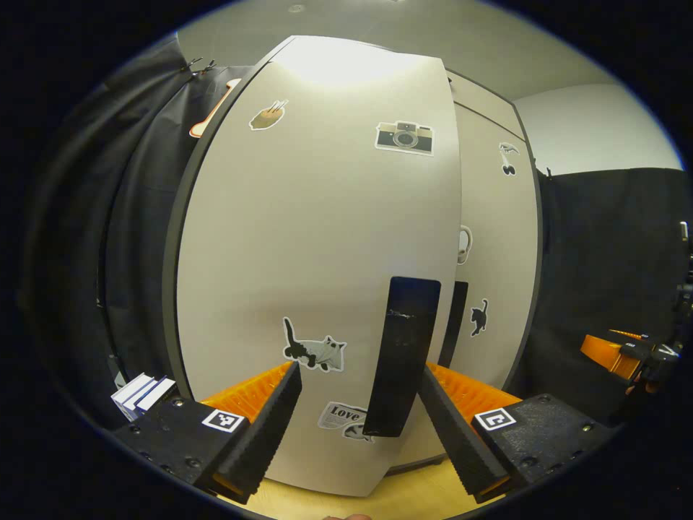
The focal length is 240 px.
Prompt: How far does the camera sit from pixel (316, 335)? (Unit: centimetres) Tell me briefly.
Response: 15.7 centimeters.

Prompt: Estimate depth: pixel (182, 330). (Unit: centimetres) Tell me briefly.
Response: 16.9 centimeters.

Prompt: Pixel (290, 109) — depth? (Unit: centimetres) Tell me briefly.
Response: That's 16.9 centimeters.

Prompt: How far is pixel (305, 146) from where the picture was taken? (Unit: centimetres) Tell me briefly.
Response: 16.5 centimeters from the camera.

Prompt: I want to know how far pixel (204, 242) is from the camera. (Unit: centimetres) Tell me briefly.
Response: About 17.1 centimeters from the camera.

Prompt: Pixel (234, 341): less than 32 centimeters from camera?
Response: yep

